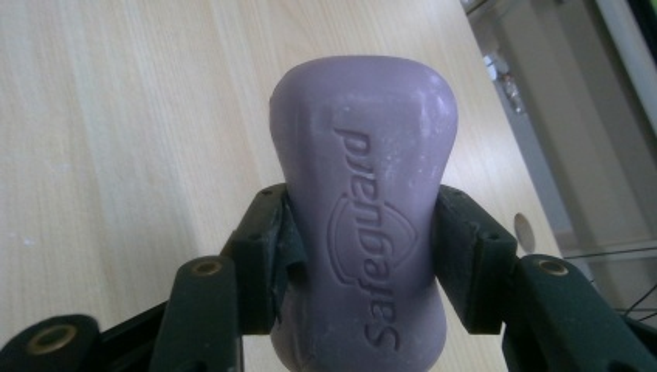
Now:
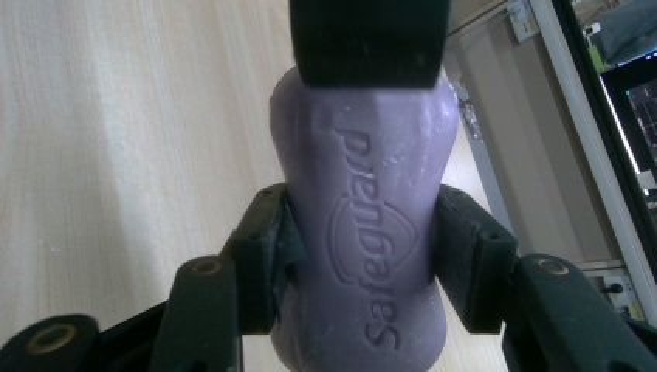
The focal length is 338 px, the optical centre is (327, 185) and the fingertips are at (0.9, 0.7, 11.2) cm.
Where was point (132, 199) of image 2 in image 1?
[114, 186]
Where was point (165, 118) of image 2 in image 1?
[148, 100]
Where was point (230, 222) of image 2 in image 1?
[226, 209]
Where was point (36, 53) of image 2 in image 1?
[3, 37]
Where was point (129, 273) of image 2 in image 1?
[111, 263]
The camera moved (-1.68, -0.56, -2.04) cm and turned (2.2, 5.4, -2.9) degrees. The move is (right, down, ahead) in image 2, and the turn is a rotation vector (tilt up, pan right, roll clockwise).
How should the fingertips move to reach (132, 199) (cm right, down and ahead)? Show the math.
Same point in image 1: (114, 186)
Lens distortion: small
Without the rotation = (114, 186) rotated by (-2.2, -5.4, 2.9) degrees = (66, 187)
Shift in x = 66 − 132 = -66 px
Pixels from centre = 66 − 327 = -261 px
Depth = (focal length × move right − pixels from centre × move ahead) / shift = (338 × (-1.68) − (-261) × (-2.04)) / (-66) = (-567.84 − 532.44) / (-66) = -1100.28 / (-66) = 16.7 cm
Right of the camera = (x − centre x) × depth / focal length = (132 − 327) × 16.7 / 338 = -9.6 cm
Down from the camera = (y − centre y) × depth / focal length = (199 − 185) × 16.7 / 338 = 0.7 cm
Offset = (right, down, depth) − fingertips = (-9.6, 0.7, 16.7) − (0.9, 0.7, 11.2) = (-10.5, 0.0, 5.5) cm
If I closed now, would that point be between the fingertips? no
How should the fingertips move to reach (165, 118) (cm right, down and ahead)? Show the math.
Same point in image 1: (148, 100)
Lens distortion: small
Without the rotation = (148, 100) rotated by (-2.2, -5.4, 2.9) degrees = (112, 99)
Shift in x = 112 − 165 = -53 px
Pixels from centre = 112 − 327 = -215 px
Depth = (focal length × move right − pixels from centre × move ahead) / shift = (338 × (-1.68) − (-215) × (-2.04)) / (-53) = (-567.84 − 438.6) / (-53) = -1006.44 / (-53) = 19.0 cm
Right of the camera = (x − centre x) × depth / focal length = (165 − 327) × 19.0 / 338 = -9.1 cm
Down from the camera = (y − centre y) × depth / focal length = (118 − 185) × 19.0 / 338 = -3.8 cm
Offset = (right, down, depth) − fingertips = (-9.1, -3.8, 19.0) − (0.9, 0.7, 11.2) = (-10.0, -4.5, 7.8) cm
If I closed now, would that point be between the fingertips? no
